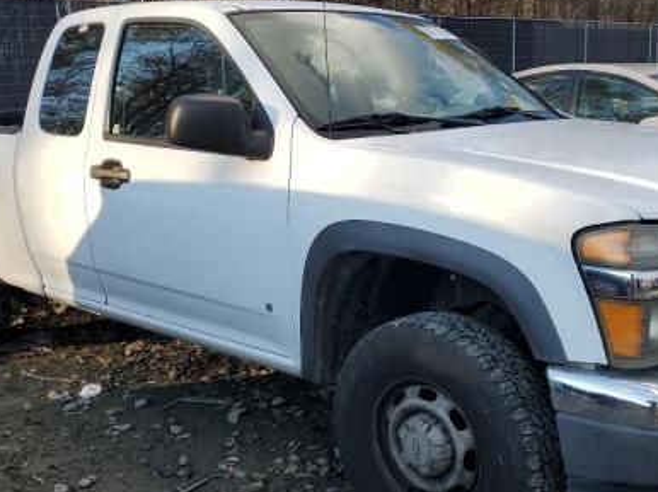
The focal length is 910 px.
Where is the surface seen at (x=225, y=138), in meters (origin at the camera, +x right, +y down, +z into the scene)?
(-0.37, -0.38, 3.29)

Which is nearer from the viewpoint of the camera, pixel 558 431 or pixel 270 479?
pixel 558 431

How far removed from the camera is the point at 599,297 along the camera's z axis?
2.50 metres

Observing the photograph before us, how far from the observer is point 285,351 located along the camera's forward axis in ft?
11.4

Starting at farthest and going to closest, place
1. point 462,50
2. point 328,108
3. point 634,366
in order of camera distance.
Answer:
1. point 462,50
2. point 328,108
3. point 634,366

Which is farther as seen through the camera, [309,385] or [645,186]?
[309,385]

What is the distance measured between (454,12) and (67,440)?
20.7 meters

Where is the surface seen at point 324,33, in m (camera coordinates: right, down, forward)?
(-0.02, -0.88, 3.81)

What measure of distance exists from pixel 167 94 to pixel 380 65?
0.93 meters

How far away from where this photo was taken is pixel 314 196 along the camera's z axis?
3.20 metres

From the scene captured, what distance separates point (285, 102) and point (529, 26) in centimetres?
1549

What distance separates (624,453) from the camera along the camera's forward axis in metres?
2.45

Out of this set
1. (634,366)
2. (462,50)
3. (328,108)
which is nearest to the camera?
(634,366)

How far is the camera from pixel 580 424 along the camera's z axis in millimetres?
2512

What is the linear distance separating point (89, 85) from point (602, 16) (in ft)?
84.4

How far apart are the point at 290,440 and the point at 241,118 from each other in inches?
58.4

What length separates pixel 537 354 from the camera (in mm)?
2630

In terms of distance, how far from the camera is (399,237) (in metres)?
2.93

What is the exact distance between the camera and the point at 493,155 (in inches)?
119

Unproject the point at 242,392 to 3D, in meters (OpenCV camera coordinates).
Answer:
(-0.43, 0.73, 4.53)

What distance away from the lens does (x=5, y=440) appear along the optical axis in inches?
162

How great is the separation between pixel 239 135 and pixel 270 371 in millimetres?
1816

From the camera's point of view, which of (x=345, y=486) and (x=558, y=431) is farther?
(x=345, y=486)
